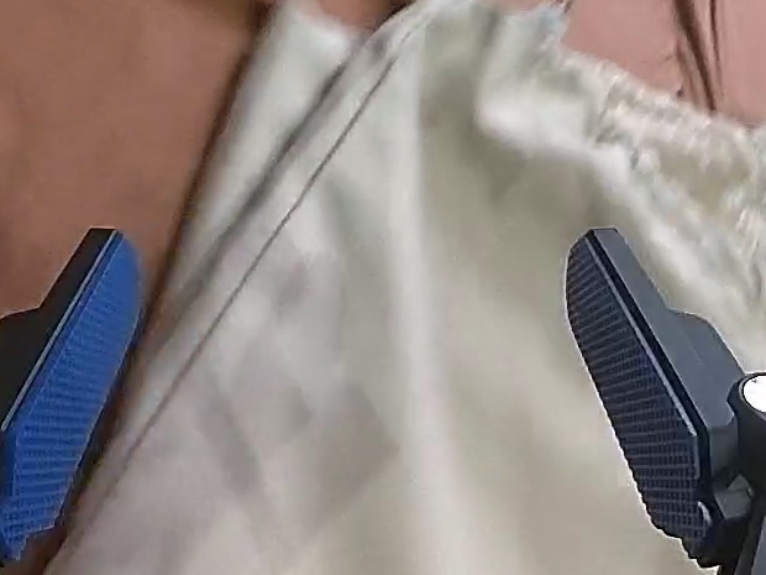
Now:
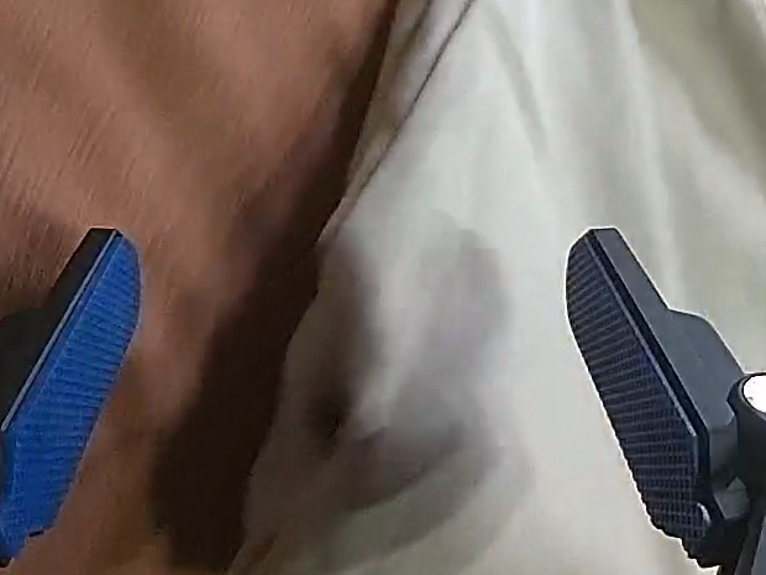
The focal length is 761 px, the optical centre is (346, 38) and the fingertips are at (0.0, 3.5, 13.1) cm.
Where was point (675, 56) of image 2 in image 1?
[525, 294]
